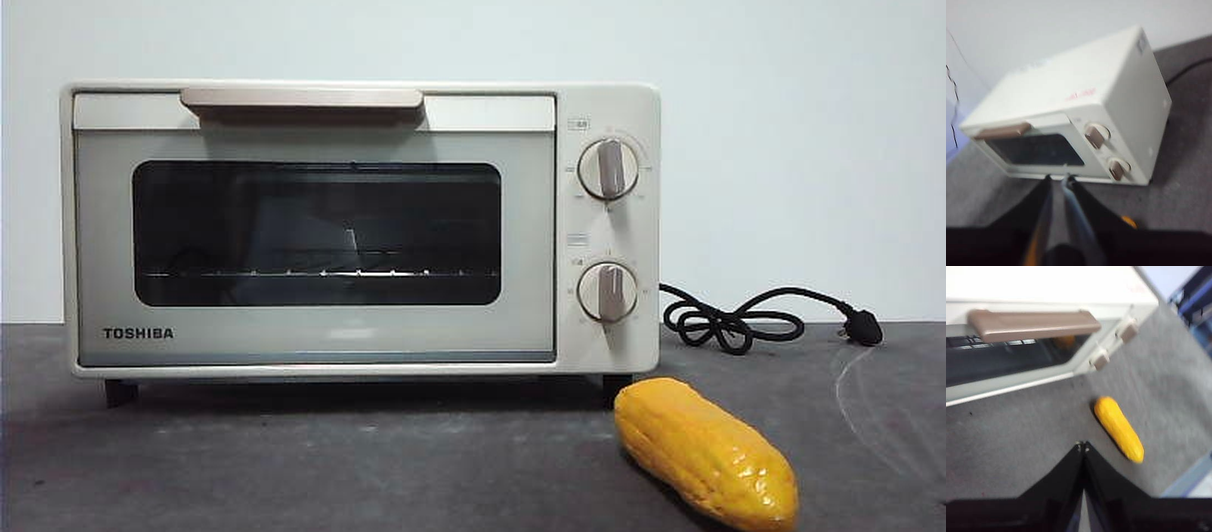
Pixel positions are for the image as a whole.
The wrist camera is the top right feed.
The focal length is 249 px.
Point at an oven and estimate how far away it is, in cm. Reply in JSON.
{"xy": [1072, 111], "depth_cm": 33.9}
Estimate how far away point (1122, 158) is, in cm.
36.7
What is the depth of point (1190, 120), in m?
0.482
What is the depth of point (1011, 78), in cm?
59.4
